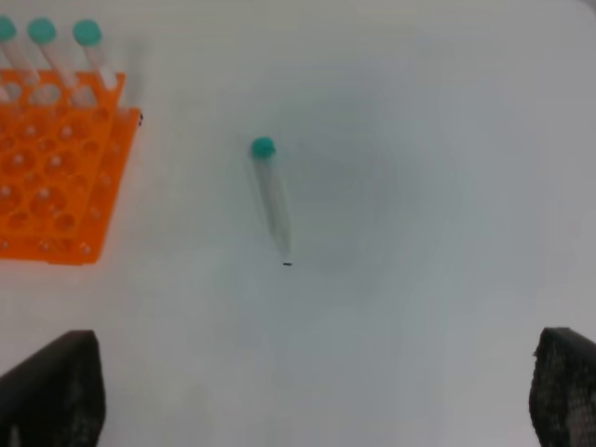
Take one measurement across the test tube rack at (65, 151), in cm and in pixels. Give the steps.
Physical span: about 15.0 cm
Opposite edges: (71, 91), (71, 264)
Span in pixels = 264 - 91 = 173 px
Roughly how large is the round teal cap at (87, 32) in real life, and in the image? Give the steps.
Physical span: about 2.0 cm
Opposite edges: (75, 37), (99, 28)
Span in pixels = sqrt((99 - 75)^2 + (37 - 28)^2) = 26 px
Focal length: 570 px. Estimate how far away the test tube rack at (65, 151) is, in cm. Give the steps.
Distance = focal length * physical span / span in pixels = 570 * 15.0 / 173 = 49.4 cm
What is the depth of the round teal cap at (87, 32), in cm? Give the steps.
Distance = focal length * physical span / span in pixels = 570 * 2.0 / 26 = 43.8 cm
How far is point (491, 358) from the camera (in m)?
0.43
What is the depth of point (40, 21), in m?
0.45
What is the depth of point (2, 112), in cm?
48.6
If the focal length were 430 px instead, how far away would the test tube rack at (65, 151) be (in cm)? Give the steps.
Distance = focal length * physical span / span in pixels = 430 * 15.0 / 173 = 37.3 cm
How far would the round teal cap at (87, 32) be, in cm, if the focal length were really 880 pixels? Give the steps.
Distance = focal length * physical span / span in pixels = 880 * 2.0 / 26 = 67.7 cm
